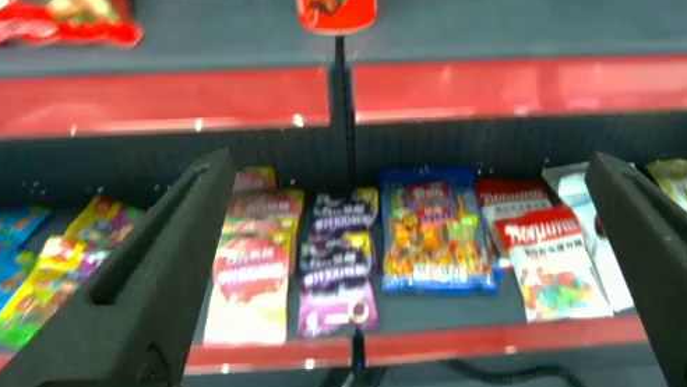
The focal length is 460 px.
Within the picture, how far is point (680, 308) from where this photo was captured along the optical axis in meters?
0.084

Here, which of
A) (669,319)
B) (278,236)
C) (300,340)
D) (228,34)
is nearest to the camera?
(669,319)

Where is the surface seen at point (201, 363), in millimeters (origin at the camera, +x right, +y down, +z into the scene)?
(-198, 239, 661)

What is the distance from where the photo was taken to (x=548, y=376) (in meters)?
0.963

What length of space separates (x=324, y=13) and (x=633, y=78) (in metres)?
0.241

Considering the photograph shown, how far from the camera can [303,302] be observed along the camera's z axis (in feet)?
2.158

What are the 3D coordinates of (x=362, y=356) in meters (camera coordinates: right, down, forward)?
(0.027, 0.230, 0.646)

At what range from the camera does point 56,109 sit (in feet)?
1.154

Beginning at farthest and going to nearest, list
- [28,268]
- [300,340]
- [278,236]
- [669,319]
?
[28,268]
[278,236]
[300,340]
[669,319]

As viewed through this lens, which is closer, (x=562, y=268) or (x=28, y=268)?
(x=562, y=268)

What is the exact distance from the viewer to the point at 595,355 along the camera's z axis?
98.3cm

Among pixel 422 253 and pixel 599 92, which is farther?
pixel 422 253

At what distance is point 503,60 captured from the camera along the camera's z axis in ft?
1.065

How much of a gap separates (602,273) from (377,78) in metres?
0.521

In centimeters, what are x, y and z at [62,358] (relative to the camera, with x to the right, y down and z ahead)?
(-4.2, 2.5, 7.2)

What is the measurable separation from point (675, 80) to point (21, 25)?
505 millimetres

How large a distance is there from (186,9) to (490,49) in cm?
27.1

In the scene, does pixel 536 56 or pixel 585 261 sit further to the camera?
pixel 585 261

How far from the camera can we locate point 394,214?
72.4cm

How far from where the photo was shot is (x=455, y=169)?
794 millimetres

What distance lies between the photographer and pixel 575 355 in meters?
0.985

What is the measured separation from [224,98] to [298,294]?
0.394 metres

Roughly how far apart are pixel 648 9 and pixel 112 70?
442 mm
